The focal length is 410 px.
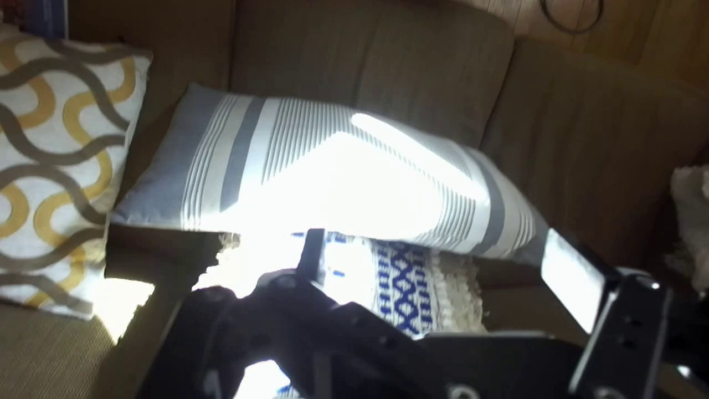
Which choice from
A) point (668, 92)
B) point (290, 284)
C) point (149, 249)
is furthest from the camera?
point (668, 92)

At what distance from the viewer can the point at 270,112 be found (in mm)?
759

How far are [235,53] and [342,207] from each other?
17.25 inches

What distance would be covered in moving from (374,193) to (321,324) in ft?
1.725

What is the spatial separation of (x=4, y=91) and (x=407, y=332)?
0.721 meters

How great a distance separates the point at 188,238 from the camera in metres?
0.818

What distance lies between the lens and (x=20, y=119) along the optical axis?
645 millimetres

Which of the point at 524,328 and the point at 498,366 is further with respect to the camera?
the point at 524,328

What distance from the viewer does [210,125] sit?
721 mm

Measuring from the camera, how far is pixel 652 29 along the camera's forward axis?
159.6 cm

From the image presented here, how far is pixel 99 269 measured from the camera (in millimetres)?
702

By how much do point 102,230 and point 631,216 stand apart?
1133 mm

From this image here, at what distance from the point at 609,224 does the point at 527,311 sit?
0.300m

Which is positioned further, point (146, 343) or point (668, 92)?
point (668, 92)

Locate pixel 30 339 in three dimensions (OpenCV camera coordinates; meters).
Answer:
(-0.481, 0.206, 0.602)

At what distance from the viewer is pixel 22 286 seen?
2.046 feet

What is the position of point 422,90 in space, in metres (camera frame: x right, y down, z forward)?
(0.144, -0.239, 0.880)

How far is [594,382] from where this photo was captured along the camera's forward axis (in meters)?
0.072

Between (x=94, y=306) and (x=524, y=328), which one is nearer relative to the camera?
(x=94, y=306)

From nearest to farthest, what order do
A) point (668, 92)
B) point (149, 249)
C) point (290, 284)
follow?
point (290, 284) < point (149, 249) < point (668, 92)

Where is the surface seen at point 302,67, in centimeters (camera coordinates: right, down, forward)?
(-11.1, -27.5, 83.8)

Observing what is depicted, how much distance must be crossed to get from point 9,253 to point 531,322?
94.9 centimetres

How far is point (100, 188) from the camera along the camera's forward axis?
738mm
